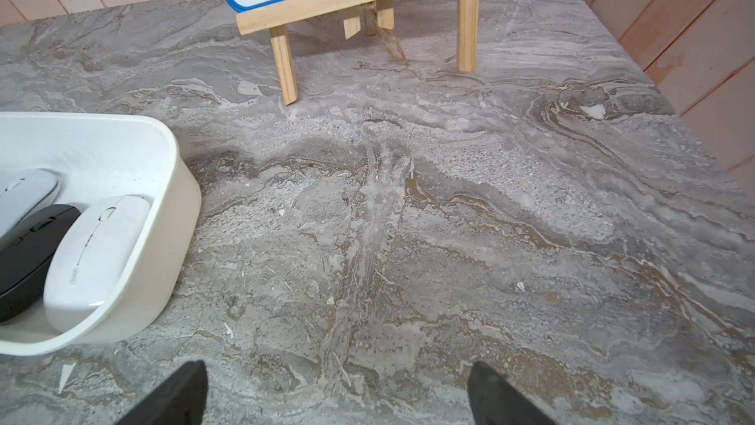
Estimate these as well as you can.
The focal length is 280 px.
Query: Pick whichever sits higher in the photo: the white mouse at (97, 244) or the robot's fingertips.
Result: The white mouse at (97, 244)
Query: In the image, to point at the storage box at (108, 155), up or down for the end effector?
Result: Up
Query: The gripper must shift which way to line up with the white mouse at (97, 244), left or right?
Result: Left
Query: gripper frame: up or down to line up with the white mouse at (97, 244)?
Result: Down
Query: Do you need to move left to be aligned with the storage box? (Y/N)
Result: Y
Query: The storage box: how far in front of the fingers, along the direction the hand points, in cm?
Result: 19.9 cm
